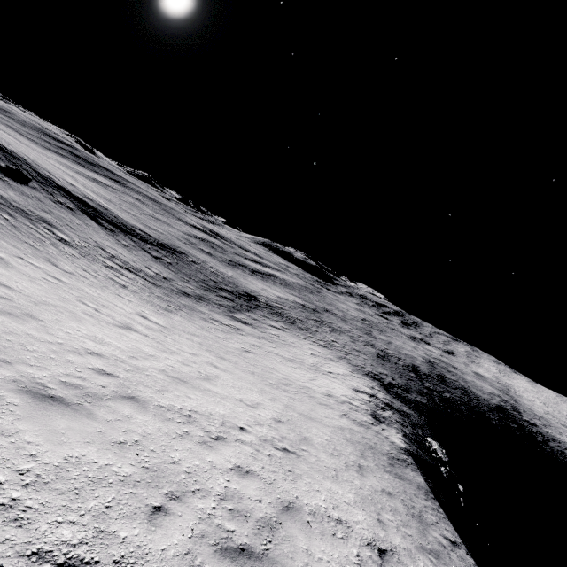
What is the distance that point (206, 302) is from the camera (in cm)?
2914

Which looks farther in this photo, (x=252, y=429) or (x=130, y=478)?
(x=252, y=429)

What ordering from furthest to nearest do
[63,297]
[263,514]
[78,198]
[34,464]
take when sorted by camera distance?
[78,198] → [63,297] → [263,514] → [34,464]

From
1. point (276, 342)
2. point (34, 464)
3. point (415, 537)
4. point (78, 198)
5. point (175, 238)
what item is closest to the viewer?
point (34, 464)

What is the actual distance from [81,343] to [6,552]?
243 inches

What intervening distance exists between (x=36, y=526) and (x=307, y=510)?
4738 millimetres

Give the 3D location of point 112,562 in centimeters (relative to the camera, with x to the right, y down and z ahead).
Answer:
(-184, 301, 306)

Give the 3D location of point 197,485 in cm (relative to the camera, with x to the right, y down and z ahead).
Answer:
(-150, 349, 491)

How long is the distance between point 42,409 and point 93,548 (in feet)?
8.55

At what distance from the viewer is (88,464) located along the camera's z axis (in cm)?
411

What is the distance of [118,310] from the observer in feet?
44.1

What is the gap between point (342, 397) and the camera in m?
19.3

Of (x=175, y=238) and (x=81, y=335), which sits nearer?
(x=81, y=335)

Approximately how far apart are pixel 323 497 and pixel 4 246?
16.1 m

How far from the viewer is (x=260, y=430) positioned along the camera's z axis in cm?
860

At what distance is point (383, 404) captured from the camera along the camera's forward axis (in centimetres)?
2423

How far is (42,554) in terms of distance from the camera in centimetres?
280

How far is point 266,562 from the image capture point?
4.13m

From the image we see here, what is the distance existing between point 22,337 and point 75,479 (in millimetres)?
4475

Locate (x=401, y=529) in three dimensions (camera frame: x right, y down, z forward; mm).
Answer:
(3100, 6443, 7430)

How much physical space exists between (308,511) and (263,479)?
43.2 inches

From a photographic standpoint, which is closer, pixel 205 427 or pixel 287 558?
pixel 287 558

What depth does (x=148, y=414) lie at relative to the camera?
6.23 metres
